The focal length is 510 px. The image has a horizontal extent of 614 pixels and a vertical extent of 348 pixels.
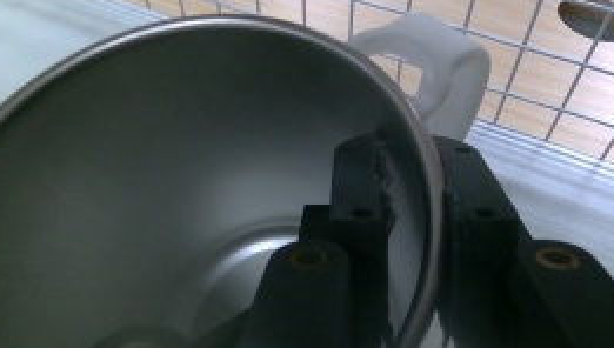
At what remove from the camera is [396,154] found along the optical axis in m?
0.11

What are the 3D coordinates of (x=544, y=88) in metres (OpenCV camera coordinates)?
(0.133, -0.048, 0.272)

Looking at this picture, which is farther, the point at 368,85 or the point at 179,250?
the point at 179,250

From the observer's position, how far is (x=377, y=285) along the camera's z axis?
0.08 meters

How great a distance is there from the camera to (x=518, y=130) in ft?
0.83

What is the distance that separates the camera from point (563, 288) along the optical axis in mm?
62

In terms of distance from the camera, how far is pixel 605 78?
0.27m

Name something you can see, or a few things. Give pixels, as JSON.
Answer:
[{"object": "white handle", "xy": [431, 67]}]

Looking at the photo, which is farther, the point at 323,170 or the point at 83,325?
the point at 323,170

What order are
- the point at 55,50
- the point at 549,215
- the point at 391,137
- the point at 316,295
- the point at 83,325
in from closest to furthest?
the point at 316,295
the point at 391,137
the point at 83,325
the point at 549,215
the point at 55,50

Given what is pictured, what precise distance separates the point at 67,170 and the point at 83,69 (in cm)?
2.8

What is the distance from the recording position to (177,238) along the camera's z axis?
173 mm

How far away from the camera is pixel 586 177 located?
0.21 meters

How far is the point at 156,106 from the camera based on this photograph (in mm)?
153

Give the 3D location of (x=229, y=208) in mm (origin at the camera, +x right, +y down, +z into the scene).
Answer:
(-26, 11, 177)

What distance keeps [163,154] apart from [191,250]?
3.4 cm
